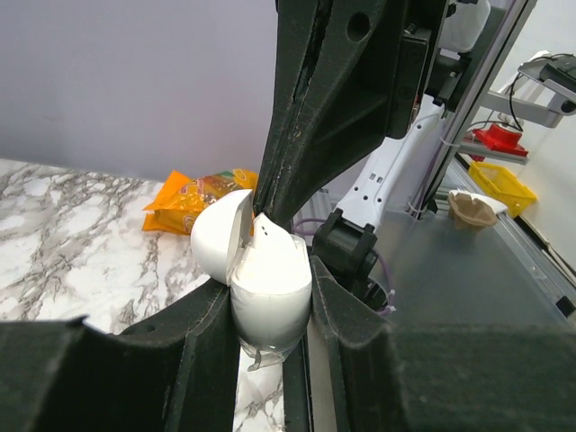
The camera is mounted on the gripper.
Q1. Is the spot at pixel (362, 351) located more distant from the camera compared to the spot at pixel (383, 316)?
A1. no

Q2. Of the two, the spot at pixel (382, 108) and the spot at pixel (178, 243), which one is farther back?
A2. spot at pixel (178, 243)

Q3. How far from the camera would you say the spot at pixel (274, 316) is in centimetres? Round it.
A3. 10

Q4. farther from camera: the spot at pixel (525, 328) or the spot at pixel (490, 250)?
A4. spot at pixel (490, 250)

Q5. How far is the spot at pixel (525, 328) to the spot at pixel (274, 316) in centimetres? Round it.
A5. 7

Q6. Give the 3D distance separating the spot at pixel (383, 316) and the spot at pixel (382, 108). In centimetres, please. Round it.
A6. 45

